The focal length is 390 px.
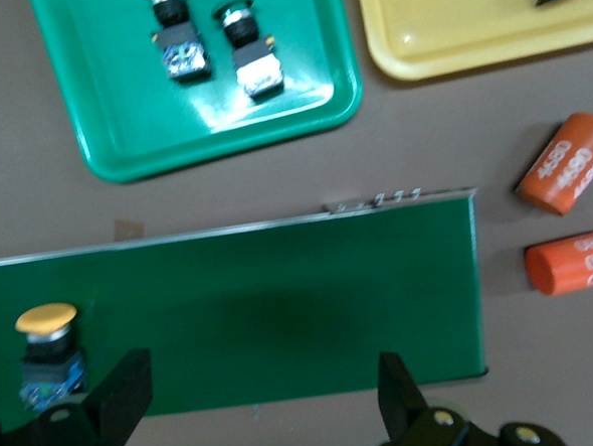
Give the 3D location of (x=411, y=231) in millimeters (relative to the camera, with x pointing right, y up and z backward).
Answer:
(90, -6, -304)

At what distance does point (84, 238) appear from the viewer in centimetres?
37.8

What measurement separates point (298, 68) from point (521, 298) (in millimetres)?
310

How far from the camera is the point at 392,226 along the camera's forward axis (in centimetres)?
30.3

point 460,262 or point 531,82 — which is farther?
point 531,82

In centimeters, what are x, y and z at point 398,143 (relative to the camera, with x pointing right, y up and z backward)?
(9.4, 7.4, -36.0)

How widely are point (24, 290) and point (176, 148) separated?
17.1 cm

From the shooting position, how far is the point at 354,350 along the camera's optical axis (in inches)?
12.52

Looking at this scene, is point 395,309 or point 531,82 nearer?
point 395,309

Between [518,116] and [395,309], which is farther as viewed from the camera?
[518,116]

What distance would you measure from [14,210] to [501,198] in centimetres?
47.0

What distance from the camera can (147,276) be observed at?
0.310 m

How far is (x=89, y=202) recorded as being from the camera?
1.223ft

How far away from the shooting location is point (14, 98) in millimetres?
357

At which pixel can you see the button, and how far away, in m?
[49, 355], 0.303 m

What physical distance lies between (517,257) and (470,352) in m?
0.118

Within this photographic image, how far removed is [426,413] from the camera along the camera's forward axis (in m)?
0.108

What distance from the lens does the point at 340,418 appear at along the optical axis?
16.04 inches
